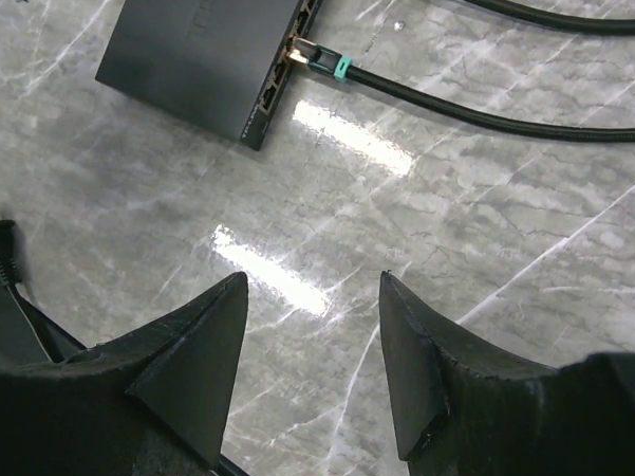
Length of the straight line joining the switch at (207, 46) and the plug at (316, 58) in cm? Return JSON.

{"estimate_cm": 5.8}

Looking at this photo, what's the depth of pixel (573, 221) in cm? Return JSON.

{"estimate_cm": 19.5}

How far off is the switch at (207, 46) from whoever took this picture in cm? Return JSON.

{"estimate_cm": 21.8}

What is the depth value of pixel (415, 161) in cm? Return JSON.

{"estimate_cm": 21.4}

